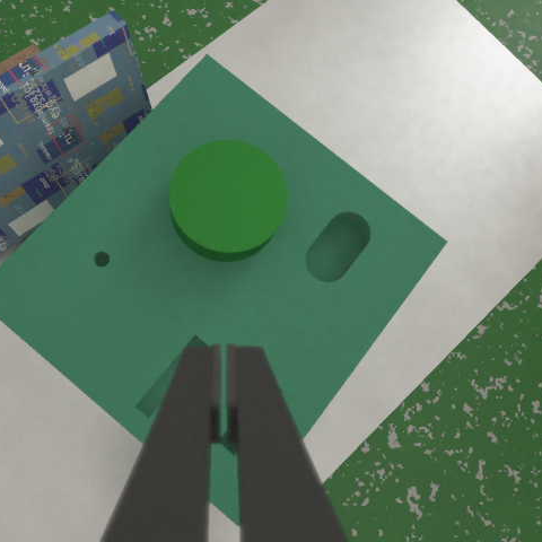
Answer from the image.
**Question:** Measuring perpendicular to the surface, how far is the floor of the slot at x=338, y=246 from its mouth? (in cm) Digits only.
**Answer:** 1.2

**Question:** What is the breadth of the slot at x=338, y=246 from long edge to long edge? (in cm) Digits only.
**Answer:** 2.0

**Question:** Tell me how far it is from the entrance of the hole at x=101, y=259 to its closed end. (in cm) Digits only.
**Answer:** 0.7

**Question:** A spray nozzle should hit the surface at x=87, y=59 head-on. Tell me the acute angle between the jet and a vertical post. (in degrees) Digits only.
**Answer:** 75

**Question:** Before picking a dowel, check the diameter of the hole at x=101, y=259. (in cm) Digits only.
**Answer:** 0.7

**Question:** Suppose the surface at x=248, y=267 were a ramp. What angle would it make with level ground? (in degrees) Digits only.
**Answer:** 0

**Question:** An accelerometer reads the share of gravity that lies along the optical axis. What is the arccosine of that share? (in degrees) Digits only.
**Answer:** 16

